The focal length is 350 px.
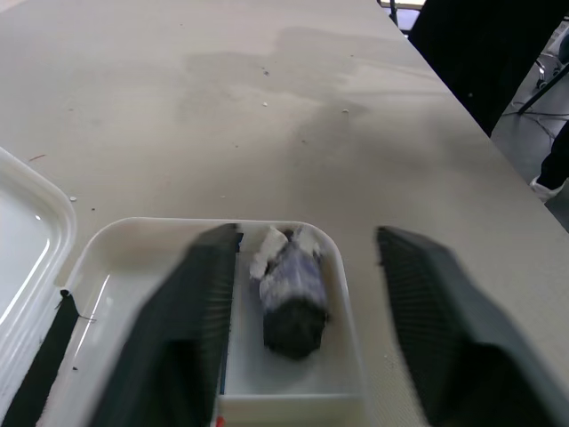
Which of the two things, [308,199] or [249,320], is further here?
[308,199]

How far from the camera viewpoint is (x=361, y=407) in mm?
101

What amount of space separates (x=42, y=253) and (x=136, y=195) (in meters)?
0.05

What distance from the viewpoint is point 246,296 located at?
5.02 inches

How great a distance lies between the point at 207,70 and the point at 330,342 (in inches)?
9.28

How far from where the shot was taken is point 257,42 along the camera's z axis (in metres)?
0.33

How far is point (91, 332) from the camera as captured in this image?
0.12 m

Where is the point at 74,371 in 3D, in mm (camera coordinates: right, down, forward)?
(-65, 49, 107)

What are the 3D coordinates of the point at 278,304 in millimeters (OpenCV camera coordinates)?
(-2, 29, 112)

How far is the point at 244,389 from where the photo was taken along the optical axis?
10.6cm

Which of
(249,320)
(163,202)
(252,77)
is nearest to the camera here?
(249,320)

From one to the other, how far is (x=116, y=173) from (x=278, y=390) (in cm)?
13.0

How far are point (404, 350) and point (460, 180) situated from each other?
14.9 centimetres

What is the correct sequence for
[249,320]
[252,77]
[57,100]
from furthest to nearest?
[252,77], [57,100], [249,320]

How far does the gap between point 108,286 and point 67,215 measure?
0.04 m

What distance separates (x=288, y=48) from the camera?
0.33 meters

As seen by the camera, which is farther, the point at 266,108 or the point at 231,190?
the point at 266,108

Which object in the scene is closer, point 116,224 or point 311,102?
point 116,224

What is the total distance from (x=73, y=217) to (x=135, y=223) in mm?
28

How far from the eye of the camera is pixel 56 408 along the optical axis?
0.10 m

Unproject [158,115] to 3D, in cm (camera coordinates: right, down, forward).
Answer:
(-7.9, -6.3, 22.0)

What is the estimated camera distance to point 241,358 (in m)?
0.11

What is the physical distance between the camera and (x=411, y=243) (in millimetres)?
87
